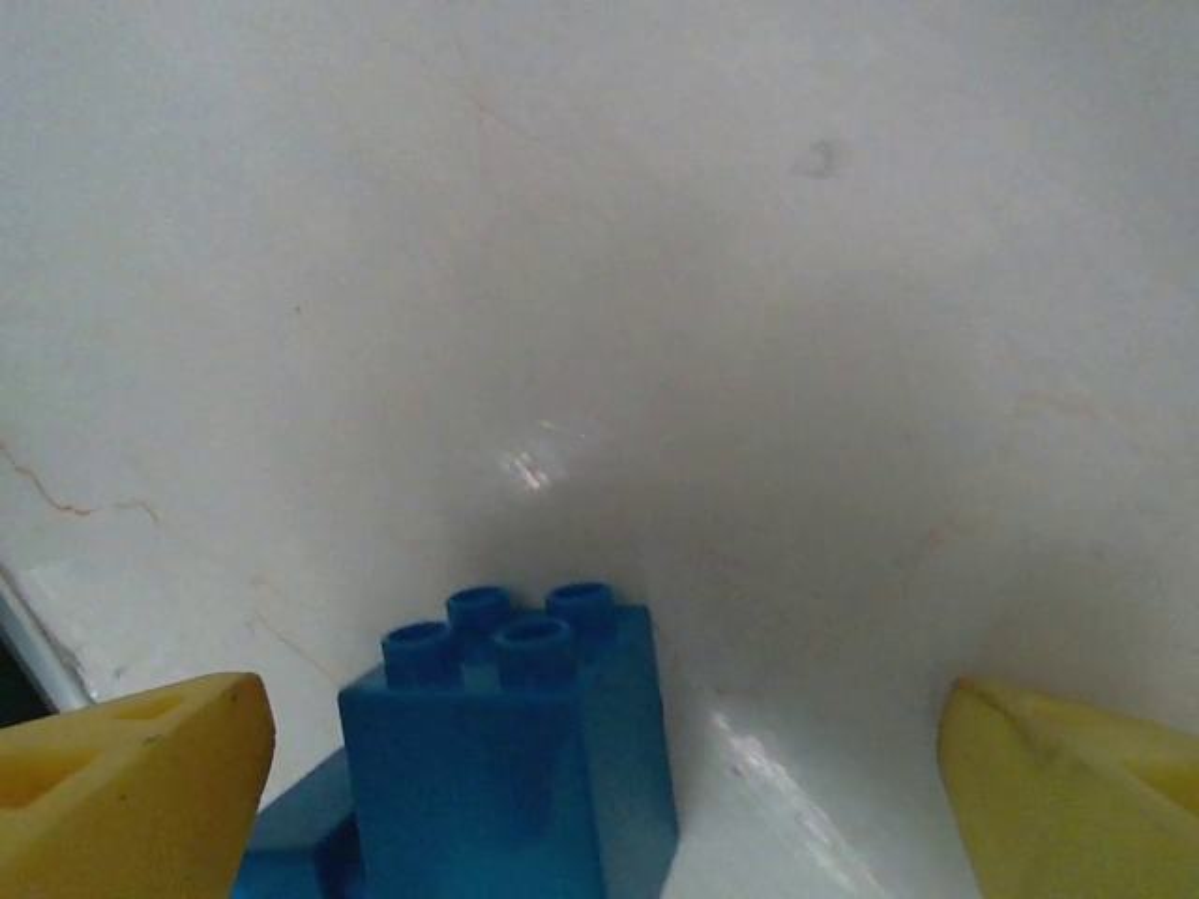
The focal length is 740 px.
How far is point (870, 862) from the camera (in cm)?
10.2
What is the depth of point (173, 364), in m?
0.130
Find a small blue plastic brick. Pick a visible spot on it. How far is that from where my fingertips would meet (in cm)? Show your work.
Where the fingertips would meet: pixel (606, 712), depth ≈ 9.4 cm
Small blue plastic brick: pixel (506, 738), depth ≈ 8.2 cm
Ahead = object depth - fingertip depth = 8.2 - 9.4 = -1.2 cm
Right of the fingertips ≈ -1.1 cm
Down from the fingertips ≈ -0.1 cm
Straight-line distance = √(ahead² + right² + down²) = √((-1.2)² + (-1.1)² + (-0.1)²) = 1.6 cm
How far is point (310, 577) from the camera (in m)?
0.126
